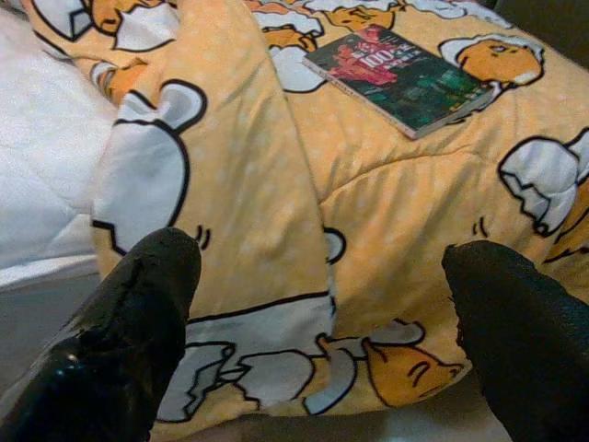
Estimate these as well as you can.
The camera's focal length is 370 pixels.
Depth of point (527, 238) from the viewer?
The distance between the lens and point (527, 238) is 0.445 m.
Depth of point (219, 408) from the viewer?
The distance between the lens and point (219, 408) is 0.410 m.
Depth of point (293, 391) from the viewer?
The distance between the lens and point (293, 391) is 0.435 m.
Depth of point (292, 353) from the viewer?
The distance between the lens and point (292, 353) is 0.401 m.
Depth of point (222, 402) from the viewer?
The distance between the lens and point (222, 402) is 0.408 m.
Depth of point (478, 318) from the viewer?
The distance between the lens and point (478, 318) is 0.087 m.
